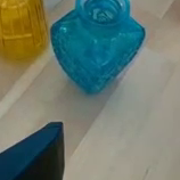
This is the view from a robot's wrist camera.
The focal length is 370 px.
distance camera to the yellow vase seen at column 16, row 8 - 35.7 cm
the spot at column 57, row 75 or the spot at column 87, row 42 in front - the spot at column 87, row 42
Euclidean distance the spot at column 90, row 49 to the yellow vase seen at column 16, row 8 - 8.5 cm
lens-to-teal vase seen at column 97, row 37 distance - 32.5 cm
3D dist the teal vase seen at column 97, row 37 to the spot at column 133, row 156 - 13.8 cm
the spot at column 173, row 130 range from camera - 40.3 cm
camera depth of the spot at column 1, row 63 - 42.1 cm
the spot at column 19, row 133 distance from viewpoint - 38.9 cm
